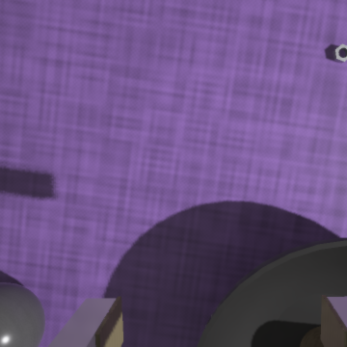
Checking: how far is pixel (x=141, y=68) from my camera right now?
A. 9.4 inches
B. 25.1 inches
C. 15.3 inches
D. 5.7 inches
Answer: A
Estimate the distance from the camera to pixel (x=167, y=24).
A. 2.1 inches
B. 4.4 inches
C. 9.2 inches
D. 18.9 inches
Answer: C
what depth is the nut at (x=345, y=49) at
A. 8.6 inches
B. 14.5 inches
Answer: A
camera distance: pixel (x=275, y=74) less than pixel (x=7, y=275)?
A. No
B. Yes
Answer: B
What distance is pixel (x=167, y=208) from the camera at?
A. 6.1 inches
B. 9.7 inches
Answer: B
Give the 3D distance separating pixel (x=275, y=74) and the nut at (x=345, y=49).
A. 1.9 inches
B. 1.0 inches
Answer: A
Depth reading at pixel (x=221, y=328)?
A. 54.1 inches
B. 29.6 inches
C. 16.1 inches
D. 8.8 inches
Answer: D
What's the straight distance from pixel (x=221, y=328) over to pixel (x=167, y=24)?
A. 4.3 inches
B. 7.8 inches
Answer: B
